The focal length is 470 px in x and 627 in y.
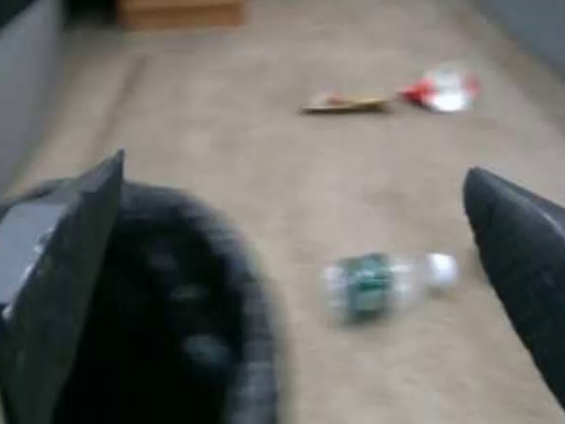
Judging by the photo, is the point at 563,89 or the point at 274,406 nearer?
the point at 274,406

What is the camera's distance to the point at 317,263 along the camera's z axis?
72.4 cm

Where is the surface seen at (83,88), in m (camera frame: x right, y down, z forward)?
(-0.528, -0.245, 1.198)

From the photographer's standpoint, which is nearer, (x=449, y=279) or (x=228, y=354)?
(x=228, y=354)

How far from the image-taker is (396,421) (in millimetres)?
539

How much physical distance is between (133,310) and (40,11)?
3.173ft

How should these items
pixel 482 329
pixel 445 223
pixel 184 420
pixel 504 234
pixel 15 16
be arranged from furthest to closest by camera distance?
pixel 15 16, pixel 445 223, pixel 482 329, pixel 184 420, pixel 504 234

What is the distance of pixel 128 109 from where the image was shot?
43.76 inches

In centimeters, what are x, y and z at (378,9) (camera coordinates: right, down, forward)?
(33.5, -53.6, 164.0)

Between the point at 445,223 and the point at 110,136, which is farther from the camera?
the point at 110,136

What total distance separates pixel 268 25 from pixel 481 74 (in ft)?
2.22

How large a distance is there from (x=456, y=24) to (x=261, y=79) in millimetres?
710

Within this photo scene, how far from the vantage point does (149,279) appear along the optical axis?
1.138 feet

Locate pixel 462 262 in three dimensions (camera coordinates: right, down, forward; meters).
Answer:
(0.271, 0.056, 0.723)

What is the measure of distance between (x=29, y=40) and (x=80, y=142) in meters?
0.20

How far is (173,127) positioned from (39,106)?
1.025ft

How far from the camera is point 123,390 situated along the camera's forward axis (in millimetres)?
389

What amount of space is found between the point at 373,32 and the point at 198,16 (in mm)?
577

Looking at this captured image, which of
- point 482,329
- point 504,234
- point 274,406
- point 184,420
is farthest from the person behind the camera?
point 482,329

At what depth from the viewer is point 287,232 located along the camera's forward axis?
777 millimetres

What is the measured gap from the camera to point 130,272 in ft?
1.15

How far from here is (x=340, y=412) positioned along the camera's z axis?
546mm

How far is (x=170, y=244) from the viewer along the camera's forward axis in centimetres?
33.0
